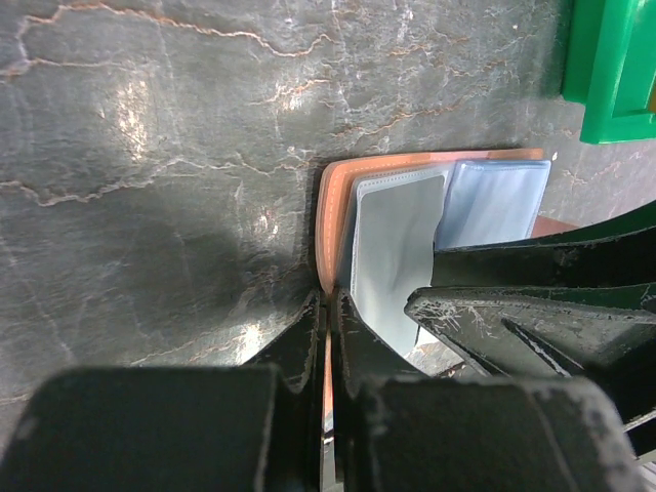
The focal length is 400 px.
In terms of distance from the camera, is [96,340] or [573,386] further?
[96,340]

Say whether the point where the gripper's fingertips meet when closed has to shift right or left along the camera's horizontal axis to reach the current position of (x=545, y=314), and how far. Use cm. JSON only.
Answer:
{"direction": "right", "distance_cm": 7.5}

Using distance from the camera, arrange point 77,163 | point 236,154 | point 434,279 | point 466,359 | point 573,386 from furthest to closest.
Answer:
point 434,279, point 466,359, point 236,154, point 77,163, point 573,386

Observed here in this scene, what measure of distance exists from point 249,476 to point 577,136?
12.10 inches

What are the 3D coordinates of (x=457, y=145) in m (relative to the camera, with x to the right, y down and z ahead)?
(0.055, -0.045, 0.177)

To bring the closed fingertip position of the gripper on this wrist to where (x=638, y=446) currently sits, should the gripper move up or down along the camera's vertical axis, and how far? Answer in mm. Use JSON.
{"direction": "down", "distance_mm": 51}

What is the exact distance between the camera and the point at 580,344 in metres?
0.139

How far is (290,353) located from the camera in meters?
0.087

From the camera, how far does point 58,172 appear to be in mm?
83

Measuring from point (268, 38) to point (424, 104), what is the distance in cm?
7.2

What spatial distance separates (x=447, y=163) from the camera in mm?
171

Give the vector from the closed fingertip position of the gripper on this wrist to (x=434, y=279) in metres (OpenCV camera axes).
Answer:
(0.048, -0.005, 0.035)

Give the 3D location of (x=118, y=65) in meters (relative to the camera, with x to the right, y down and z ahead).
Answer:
(-0.045, -0.038, 0.082)

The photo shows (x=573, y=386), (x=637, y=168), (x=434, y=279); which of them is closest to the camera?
(x=573, y=386)

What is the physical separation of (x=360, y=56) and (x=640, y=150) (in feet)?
1.349

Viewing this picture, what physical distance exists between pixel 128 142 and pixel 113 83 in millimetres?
13

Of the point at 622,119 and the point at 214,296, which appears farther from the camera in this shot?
the point at 622,119

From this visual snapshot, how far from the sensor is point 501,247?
0.559 ft

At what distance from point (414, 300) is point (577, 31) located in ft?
0.539

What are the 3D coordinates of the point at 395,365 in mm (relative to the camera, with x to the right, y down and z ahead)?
(12, 24, 81)

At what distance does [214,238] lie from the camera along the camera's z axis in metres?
0.113

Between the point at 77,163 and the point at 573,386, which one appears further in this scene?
the point at 77,163

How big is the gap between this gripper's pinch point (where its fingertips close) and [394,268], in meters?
0.031

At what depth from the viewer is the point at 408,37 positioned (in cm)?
13.3

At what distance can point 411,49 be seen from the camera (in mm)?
136

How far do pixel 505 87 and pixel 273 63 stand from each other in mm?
128

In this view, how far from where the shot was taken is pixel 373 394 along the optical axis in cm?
3.4
